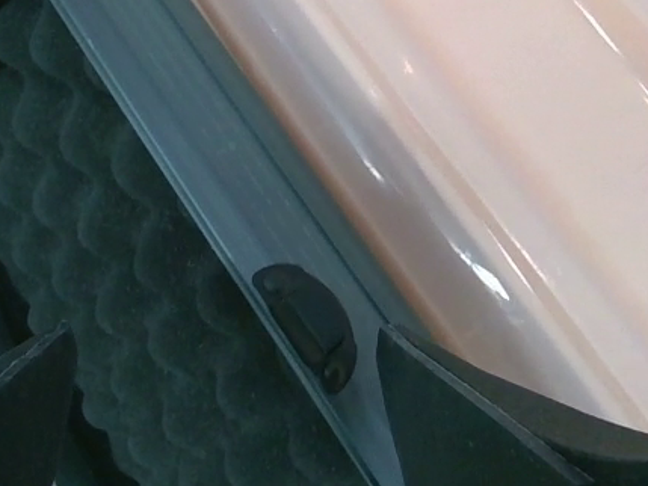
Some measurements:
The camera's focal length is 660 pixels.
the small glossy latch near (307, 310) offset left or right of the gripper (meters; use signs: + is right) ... 0.019
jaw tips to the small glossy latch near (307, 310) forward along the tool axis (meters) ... 0.009
